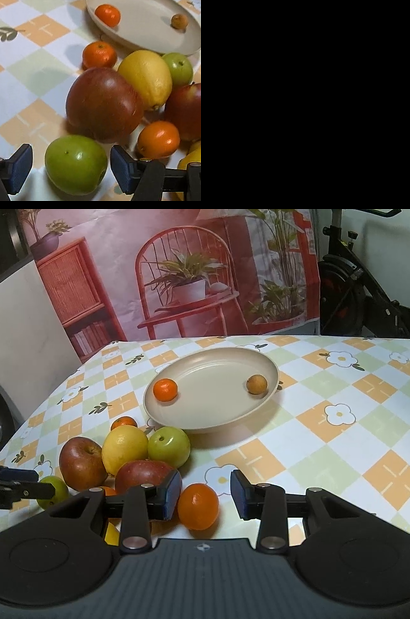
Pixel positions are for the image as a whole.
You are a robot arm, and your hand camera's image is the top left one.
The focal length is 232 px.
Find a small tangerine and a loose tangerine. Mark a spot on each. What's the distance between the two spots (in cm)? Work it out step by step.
Small tangerine: pixel (107, 14), depth ≈ 30.1 cm
Loose tangerine: pixel (99, 55), depth ≈ 24.6 cm
Difference across the image ≈ 6.9 cm
Depth difference = 30.1 - 24.6 = 5.5 cm
Straight-line distance = sqrt(difference across the image^2 + depth difference^2) = sqrt(6.9^2 + 5.5^2) = 8.8 cm
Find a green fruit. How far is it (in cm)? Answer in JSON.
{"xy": [76, 164], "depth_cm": 15.4}
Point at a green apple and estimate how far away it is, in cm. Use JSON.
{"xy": [178, 69], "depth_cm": 23.7}
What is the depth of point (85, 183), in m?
0.15
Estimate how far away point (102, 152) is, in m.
0.17
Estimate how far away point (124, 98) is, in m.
0.18
